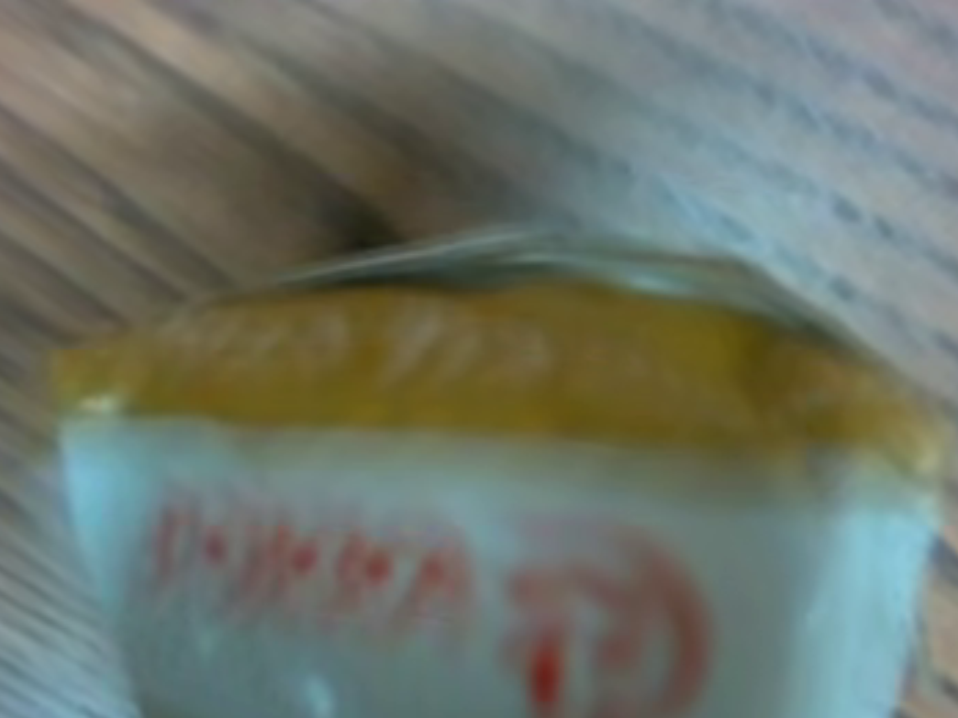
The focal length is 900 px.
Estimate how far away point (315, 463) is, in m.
0.090
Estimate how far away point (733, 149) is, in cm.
9.7
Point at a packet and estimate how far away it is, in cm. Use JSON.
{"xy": [499, 480], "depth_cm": 9.0}
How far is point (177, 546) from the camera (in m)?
0.095
